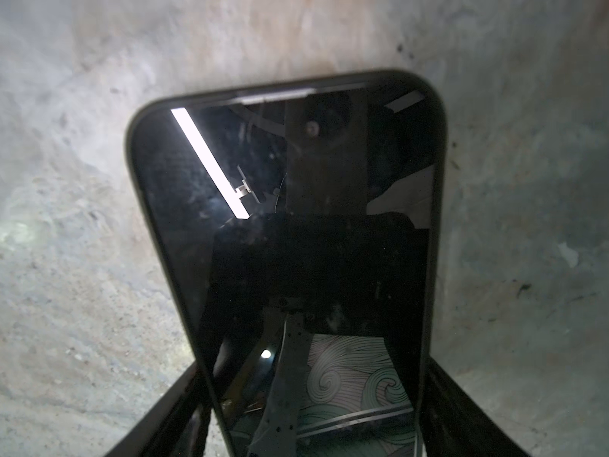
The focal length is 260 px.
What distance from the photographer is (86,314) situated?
8.9 cm

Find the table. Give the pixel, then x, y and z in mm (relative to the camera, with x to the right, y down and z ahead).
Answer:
[36,197], at (-75, -8, 74)

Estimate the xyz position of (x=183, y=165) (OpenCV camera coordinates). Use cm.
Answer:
(-3.2, -1.6, 6.8)

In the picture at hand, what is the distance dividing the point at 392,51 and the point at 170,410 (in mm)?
98

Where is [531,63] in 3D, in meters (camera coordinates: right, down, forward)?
(0.056, -0.038, 0.061)

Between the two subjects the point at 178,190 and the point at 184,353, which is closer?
the point at 178,190

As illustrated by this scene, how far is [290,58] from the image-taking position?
0.061m

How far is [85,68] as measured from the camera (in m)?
0.063

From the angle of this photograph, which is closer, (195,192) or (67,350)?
(195,192)

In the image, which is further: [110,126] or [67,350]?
[67,350]

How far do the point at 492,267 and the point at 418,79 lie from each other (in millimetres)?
61

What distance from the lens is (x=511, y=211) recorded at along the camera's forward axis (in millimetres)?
75

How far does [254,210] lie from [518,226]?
8.0cm

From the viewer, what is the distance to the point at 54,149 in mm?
70

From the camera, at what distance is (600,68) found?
61mm

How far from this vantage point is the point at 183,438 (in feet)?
0.221

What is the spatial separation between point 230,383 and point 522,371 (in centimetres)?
11.2

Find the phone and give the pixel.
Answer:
(285, 237)

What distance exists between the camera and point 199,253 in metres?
0.076
